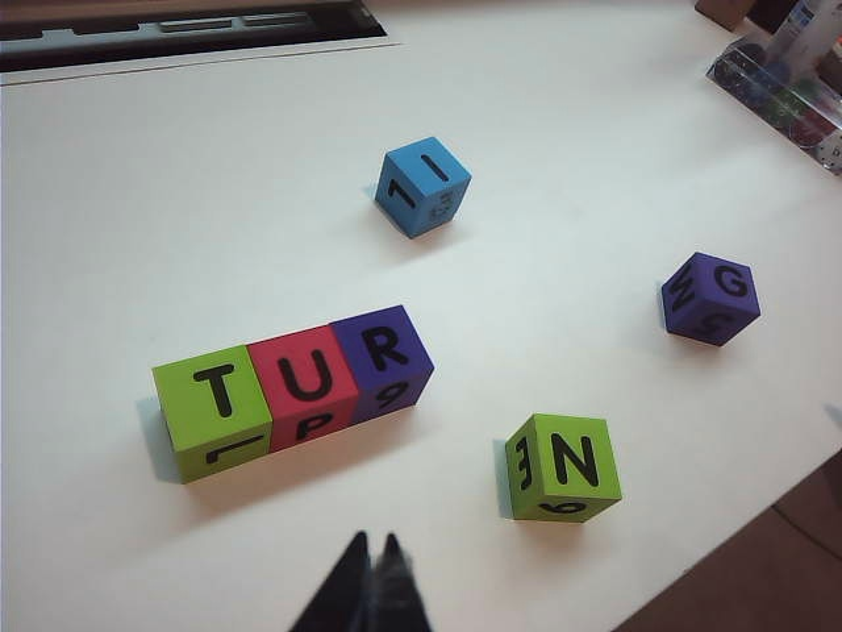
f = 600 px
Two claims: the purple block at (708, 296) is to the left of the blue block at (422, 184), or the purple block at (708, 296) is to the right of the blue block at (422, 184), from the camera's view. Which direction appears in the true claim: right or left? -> right
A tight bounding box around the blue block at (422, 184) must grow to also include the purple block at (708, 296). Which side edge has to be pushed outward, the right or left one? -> right
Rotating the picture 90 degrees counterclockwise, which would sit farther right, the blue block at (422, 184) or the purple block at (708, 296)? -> the purple block
